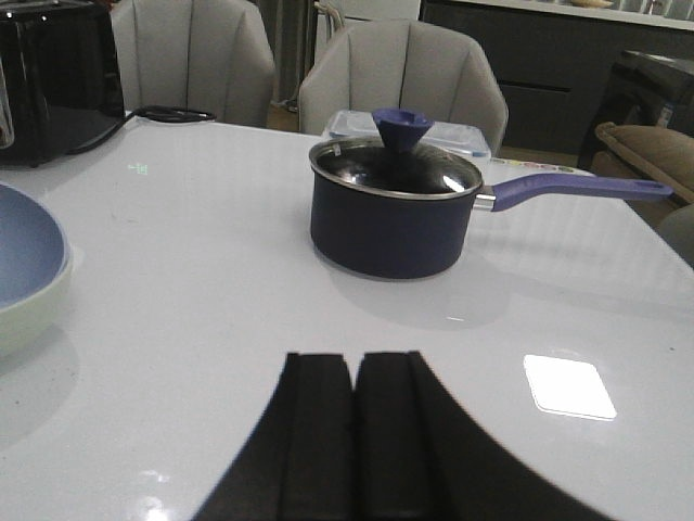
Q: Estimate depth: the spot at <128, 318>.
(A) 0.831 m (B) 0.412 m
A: (B) 0.412 m
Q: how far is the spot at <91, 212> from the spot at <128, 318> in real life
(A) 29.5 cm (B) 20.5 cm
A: (B) 20.5 cm
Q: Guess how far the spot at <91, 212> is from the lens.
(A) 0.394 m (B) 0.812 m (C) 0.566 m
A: (C) 0.566 m
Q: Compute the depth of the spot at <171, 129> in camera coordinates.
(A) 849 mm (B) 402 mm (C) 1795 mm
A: (A) 849 mm
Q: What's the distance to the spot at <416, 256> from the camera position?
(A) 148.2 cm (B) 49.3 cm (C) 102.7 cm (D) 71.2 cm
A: (B) 49.3 cm
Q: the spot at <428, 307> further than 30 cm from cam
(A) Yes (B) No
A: (A) Yes
